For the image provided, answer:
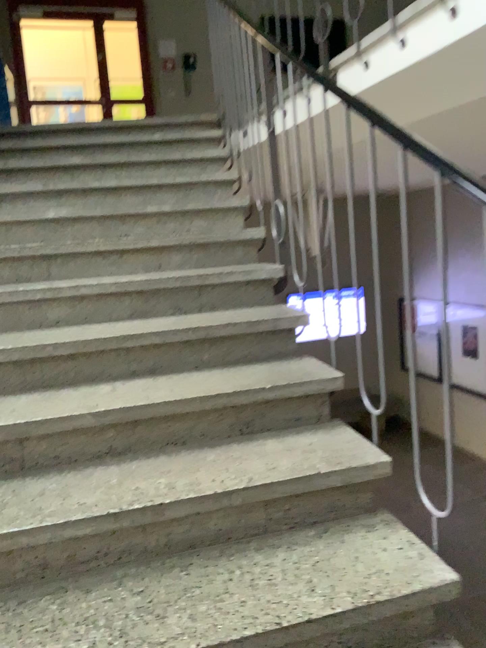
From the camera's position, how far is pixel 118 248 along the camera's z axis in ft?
7.78

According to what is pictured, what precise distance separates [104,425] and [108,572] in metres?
0.42

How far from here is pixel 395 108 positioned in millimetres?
2730

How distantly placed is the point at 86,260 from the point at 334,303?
1187 millimetres

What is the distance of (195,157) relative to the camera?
130 inches

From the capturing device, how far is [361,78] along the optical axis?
264 cm

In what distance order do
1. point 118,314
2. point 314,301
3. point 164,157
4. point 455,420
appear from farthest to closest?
1. point 164,157
2. point 118,314
3. point 314,301
4. point 455,420

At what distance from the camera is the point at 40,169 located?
3.09 meters

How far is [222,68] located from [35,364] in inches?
93.4

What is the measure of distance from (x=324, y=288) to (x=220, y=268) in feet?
1.84

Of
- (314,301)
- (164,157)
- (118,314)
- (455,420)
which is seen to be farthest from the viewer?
(164,157)

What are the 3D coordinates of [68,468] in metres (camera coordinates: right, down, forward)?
(-0.49, 0.43, 1.52)

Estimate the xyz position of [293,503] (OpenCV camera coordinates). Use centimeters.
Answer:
(14, 49, 143)

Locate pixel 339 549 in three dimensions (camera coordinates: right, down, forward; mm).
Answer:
(235, 561, 1305)

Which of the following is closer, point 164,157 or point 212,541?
point 212,541

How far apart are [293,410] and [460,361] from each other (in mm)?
663

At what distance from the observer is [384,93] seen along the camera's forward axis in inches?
103

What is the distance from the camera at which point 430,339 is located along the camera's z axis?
1229 millimetres

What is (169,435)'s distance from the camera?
162 centimetres

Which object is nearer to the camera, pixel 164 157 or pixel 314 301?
pixel 314 301

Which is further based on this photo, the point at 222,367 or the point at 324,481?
the point at 222,367

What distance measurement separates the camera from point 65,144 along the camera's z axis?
11.3 feet

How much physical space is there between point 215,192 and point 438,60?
1247mm
